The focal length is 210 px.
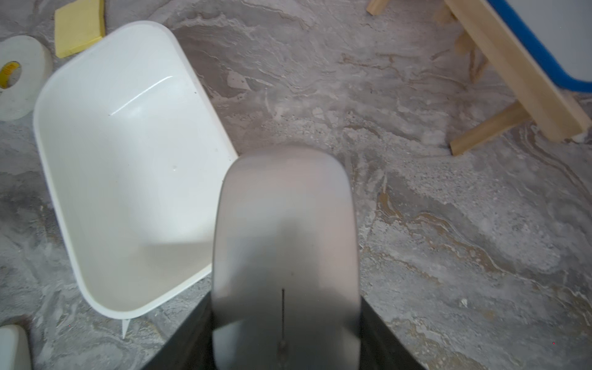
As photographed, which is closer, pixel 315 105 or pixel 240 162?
pixel 240 162

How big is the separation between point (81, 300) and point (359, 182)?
1.122 feet

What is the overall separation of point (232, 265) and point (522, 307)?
0.901ft

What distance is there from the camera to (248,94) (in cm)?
25.8

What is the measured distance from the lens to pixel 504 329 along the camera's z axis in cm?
18.7

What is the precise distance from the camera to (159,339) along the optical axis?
0.22 m

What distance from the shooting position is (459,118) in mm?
222

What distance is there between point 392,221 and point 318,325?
177 millimetres

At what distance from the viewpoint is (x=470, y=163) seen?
213 millimetres

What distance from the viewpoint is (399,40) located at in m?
0.24

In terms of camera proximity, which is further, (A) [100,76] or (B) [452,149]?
(A) [100,76]

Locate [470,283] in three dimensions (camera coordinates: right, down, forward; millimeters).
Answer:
(177, 90, 196)

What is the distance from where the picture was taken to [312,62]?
25.4 centimetres

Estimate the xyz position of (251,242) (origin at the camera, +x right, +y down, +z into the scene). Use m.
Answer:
(-0.011, 0.020, 0.072)

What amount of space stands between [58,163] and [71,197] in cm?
3.7

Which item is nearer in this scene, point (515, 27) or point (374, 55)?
point (515, 27)

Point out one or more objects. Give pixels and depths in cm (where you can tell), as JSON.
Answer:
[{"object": "grey mouse", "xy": [284, 230]}, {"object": "counter", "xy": [448, 230], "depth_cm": 20.6}, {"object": "empty storage box", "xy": [128, 178], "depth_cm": 26.0}]

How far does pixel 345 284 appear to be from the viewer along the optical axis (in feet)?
0.23
